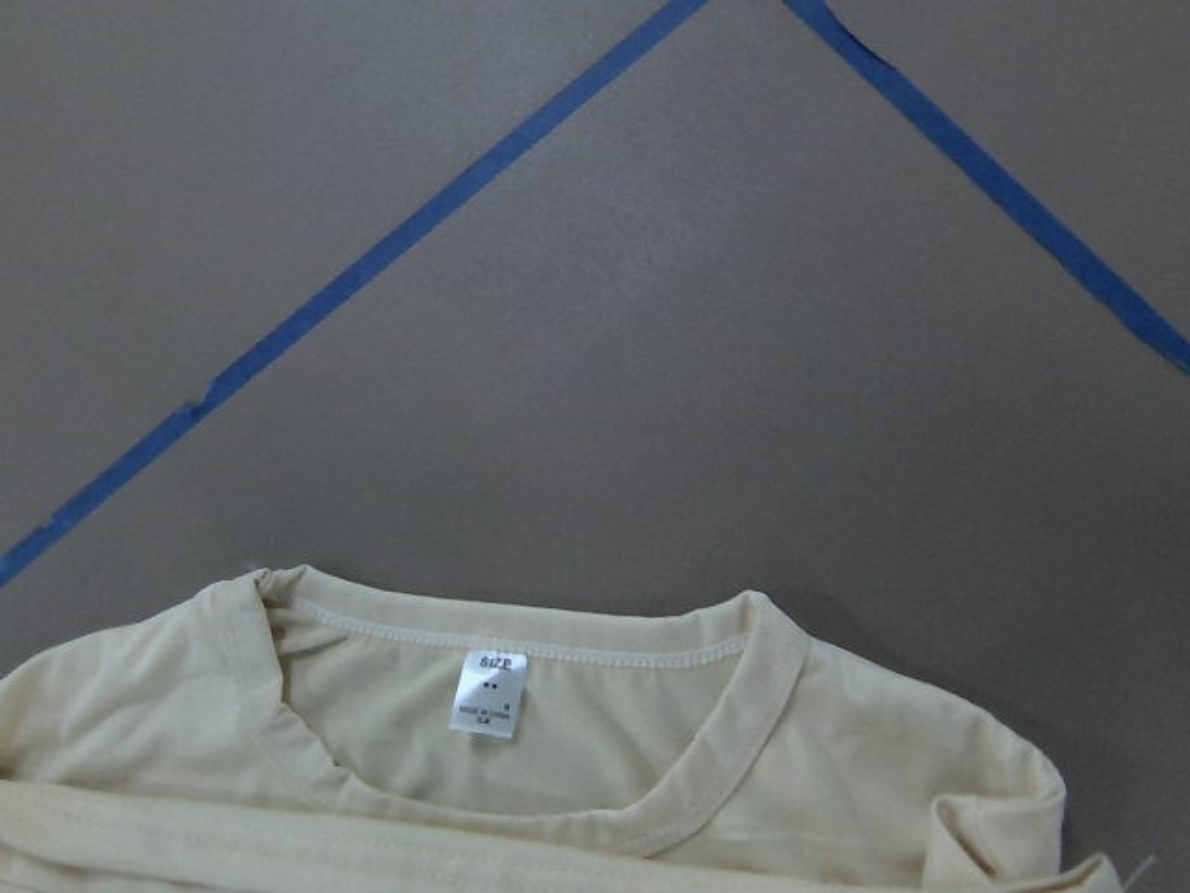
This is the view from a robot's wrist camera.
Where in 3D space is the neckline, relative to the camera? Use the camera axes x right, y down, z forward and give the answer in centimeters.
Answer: (4.6, 5.6, 26.5)
